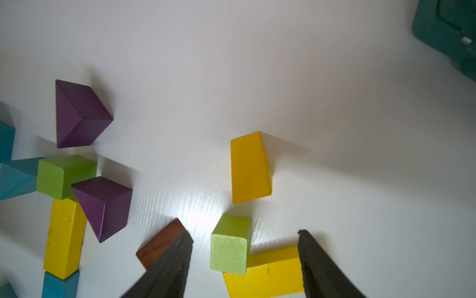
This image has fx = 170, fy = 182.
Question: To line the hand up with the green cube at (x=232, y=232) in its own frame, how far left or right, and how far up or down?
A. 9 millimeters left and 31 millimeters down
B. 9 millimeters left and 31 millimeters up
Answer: A

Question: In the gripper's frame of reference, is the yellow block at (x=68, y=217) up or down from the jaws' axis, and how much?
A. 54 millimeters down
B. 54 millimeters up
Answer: A

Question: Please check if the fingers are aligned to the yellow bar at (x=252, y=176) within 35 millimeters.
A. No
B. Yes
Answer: B

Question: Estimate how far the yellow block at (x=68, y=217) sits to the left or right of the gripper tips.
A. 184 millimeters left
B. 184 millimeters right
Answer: A

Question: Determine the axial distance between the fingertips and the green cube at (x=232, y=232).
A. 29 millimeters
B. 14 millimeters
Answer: A

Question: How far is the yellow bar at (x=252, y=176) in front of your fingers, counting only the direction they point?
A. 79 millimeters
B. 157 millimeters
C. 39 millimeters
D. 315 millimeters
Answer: C

